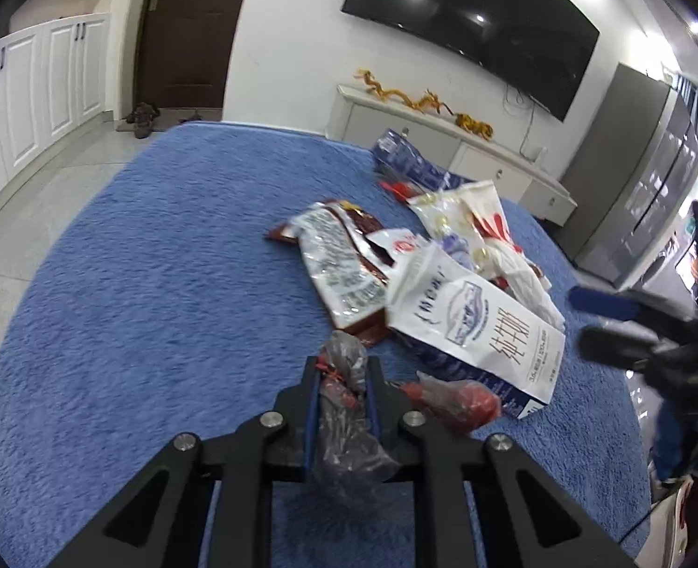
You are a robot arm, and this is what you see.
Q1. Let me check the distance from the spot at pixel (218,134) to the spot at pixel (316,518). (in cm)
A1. Estimated: 37.7 centimetres.

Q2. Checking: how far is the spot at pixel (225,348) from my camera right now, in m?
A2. Roughly 0.133 metres.

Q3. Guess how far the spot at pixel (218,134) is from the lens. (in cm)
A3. I'd say 29.2 centimetres.

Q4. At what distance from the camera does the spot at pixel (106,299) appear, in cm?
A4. Looks like 12.3 centimetres.

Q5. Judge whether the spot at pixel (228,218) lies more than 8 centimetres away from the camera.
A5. Yes

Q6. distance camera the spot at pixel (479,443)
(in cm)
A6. Close to 6.7 centimetres.

